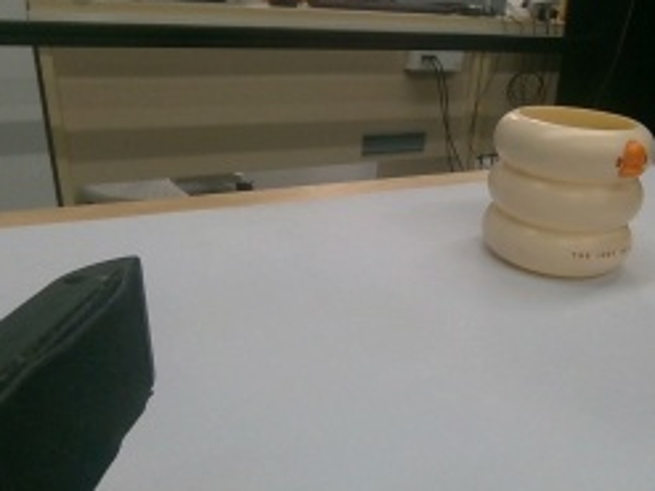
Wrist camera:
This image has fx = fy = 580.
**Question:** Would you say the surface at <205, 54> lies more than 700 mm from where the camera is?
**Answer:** Yes

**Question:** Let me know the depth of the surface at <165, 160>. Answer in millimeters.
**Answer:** Looks like 1503 mm.

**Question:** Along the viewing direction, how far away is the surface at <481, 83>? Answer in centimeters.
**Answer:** 172.0 cm or so.

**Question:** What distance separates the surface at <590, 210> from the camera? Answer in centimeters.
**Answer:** Around 34.8 cm.

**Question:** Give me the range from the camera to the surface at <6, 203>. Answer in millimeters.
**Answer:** Around 1359 mm.

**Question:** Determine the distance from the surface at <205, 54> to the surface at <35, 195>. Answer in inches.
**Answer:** 20.4 in

